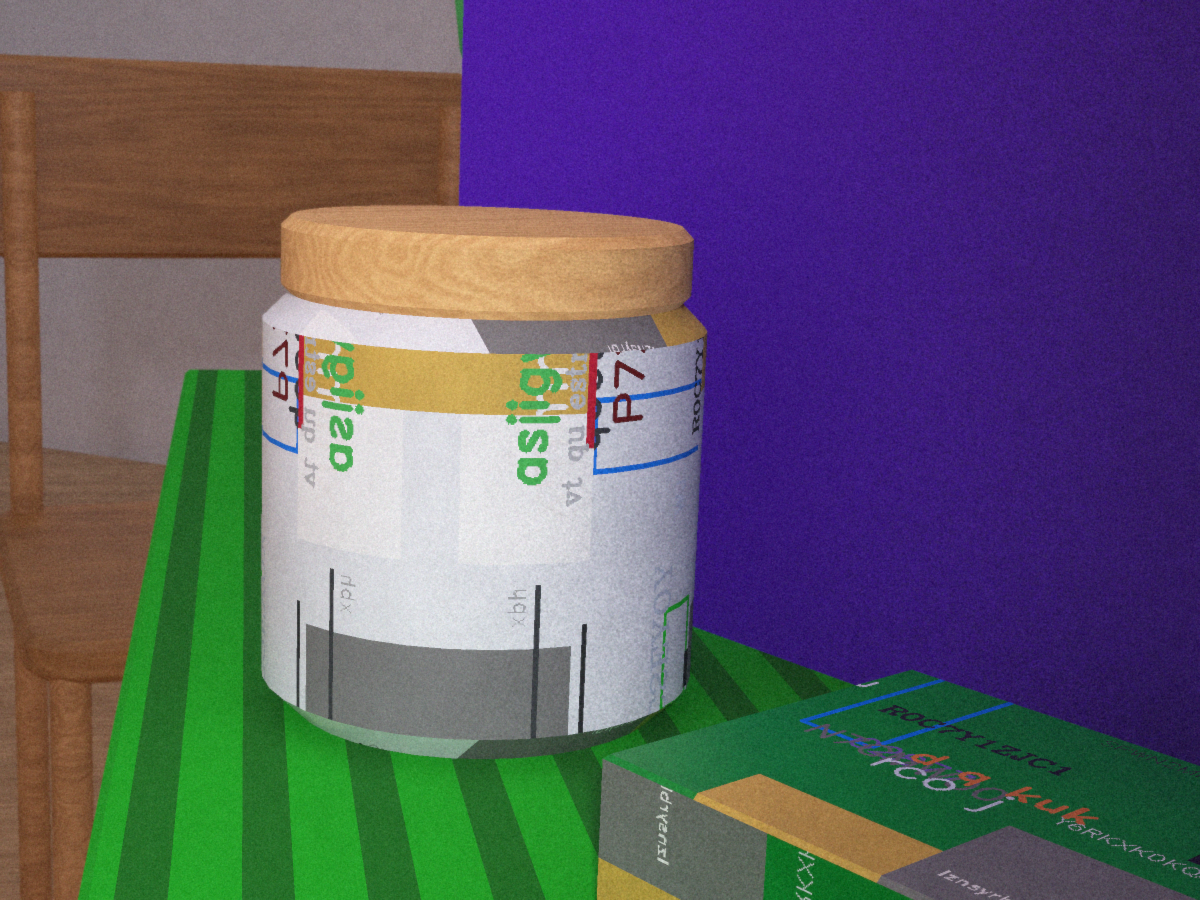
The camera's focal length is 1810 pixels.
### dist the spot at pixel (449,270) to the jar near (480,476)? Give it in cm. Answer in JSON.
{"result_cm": 3.7}

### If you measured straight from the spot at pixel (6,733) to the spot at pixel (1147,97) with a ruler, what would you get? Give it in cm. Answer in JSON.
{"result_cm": 221.8}

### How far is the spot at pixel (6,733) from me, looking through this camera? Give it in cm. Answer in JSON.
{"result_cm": 232.1}

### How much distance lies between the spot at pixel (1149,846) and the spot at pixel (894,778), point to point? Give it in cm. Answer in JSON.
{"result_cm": 3.7}

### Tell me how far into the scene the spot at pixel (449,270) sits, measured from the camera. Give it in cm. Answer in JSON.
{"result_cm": 31.7}

